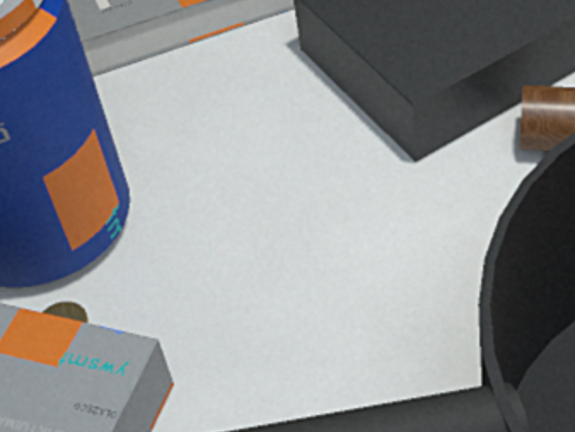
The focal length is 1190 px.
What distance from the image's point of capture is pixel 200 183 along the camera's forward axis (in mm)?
469

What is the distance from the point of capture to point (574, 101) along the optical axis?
17.30 inches

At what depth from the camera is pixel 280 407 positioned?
400 millimetres

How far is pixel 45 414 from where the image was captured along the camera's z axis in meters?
0.376

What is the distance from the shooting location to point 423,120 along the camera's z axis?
44.8cm

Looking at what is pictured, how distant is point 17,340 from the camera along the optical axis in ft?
1.298
